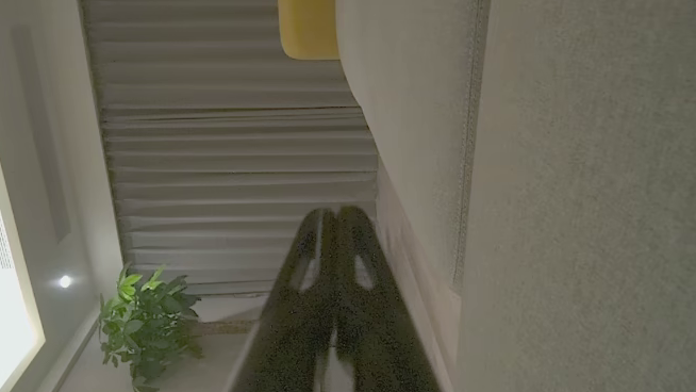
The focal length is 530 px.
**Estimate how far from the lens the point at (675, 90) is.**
Approx. 0.17 meters

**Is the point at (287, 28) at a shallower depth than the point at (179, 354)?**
Yes

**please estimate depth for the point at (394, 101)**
Approx. 0.80 meters

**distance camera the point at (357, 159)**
Approx. 3.96 meters

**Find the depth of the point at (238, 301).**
Approx. 4.26 meters

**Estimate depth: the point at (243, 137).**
Approx. 3.87 meters

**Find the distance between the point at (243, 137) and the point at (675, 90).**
Approx. 3.83 meters

